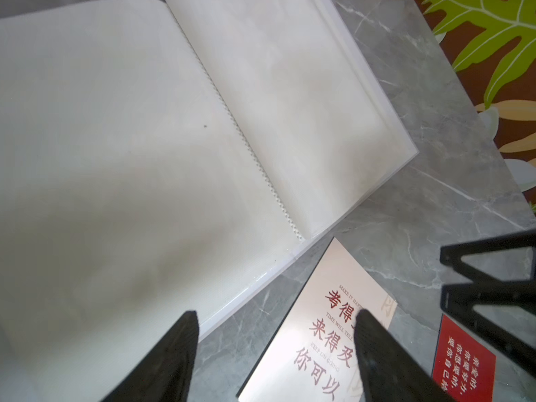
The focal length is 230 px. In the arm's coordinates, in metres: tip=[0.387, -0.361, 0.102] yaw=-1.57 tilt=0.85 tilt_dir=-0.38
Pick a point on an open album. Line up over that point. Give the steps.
Open album: pixel (126, 133)
Where the gripper would land: (230, 302)
Error right in the picture: about -0.083 m
Error up in the picture: about 0.108 m
Picture right, in the arm's axes = (cos(yaw), sin(yaw)) = (cos(-1.57), sin(-1.57)) = (0.001, -1.000)
Picture up, in the arm's axes = (-sin(yaw), cos(yaw)) = (1.000, 0.001)
Move = error right * picture right + error up * picture up = -0.083 * (0.001, -1.000) + 0.108 * (1.000, 0.001) = (0.108, 0.083) m
Goal = tip + move = (0.387, -0.361) + (0.108, 0.083) = (0.495, -0.278) m
Length of the move = sqrt(0.108^2 + 0.083^2) = 0.136 m
Already lined up (within 0.02 m)? 0.136 >= 0.02, so no
